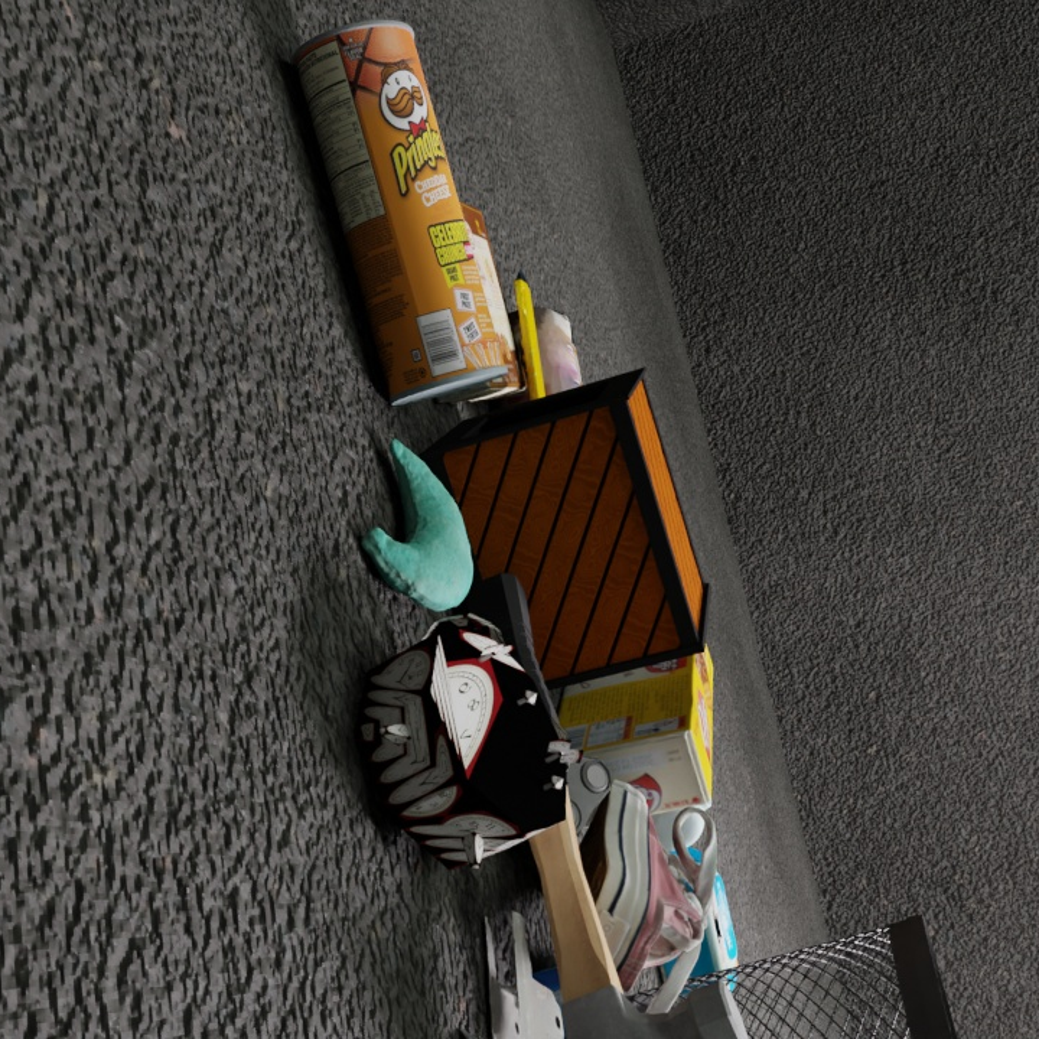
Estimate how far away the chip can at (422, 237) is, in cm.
80.6
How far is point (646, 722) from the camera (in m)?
1.01
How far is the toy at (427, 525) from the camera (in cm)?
75.4
